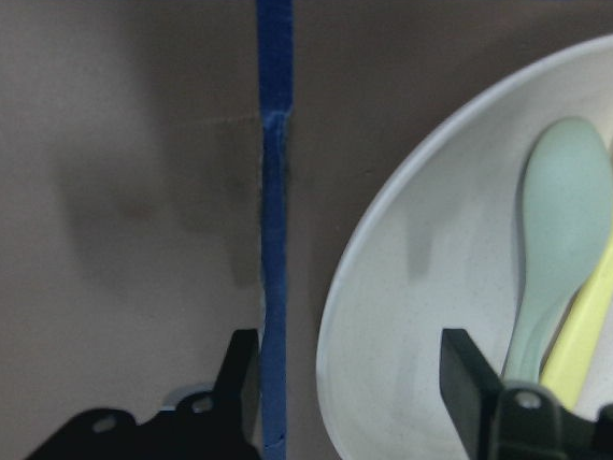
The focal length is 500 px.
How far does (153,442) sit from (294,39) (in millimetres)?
110

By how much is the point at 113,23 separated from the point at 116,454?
0.105 m

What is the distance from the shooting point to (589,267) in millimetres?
185

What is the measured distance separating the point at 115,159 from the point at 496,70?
12.3 cm

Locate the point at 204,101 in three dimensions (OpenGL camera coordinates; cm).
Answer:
(-2.9, 3.7, -14.6)

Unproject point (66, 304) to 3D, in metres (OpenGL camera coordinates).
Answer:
(-0.077, -0.024, -0.163)

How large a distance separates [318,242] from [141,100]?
0.073m

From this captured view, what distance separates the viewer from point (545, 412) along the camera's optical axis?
102 millimetres

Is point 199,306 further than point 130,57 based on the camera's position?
Yes

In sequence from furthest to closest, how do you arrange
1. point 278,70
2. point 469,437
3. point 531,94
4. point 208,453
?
point 531,94 > point 278,70 > point 469,437 > point 208,453

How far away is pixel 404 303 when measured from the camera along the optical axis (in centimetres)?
19.5

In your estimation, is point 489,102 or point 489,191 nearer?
point 489,102

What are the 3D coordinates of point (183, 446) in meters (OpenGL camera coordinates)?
(-0.023, -0.041, -0.094)

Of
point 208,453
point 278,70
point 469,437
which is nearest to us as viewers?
point 208,453

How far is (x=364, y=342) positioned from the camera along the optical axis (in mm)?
192

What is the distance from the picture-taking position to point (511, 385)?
117 millimetres

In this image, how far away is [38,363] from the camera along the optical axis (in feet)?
0.555

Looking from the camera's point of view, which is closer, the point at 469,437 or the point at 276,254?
the point at 469,437

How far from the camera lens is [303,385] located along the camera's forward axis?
0.662 feet

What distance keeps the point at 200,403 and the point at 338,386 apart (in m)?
0.091

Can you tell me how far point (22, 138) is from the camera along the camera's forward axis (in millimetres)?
139

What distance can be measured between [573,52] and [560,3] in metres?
0.016

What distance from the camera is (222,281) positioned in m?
0.173
